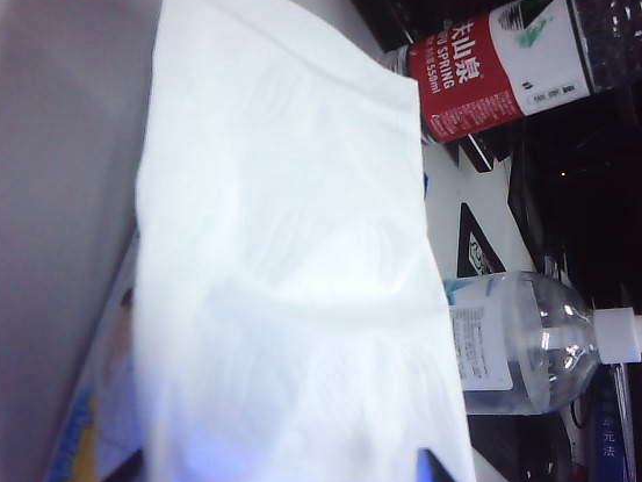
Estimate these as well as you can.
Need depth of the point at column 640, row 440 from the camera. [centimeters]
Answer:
57 centimeters
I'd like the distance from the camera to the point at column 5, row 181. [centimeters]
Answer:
14 centimeters
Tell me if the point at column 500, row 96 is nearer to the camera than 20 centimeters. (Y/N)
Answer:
N
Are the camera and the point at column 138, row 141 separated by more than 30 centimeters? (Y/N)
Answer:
N
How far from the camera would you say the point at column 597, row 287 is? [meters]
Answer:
0.76 meters
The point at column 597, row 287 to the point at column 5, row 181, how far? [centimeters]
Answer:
79 centimeters
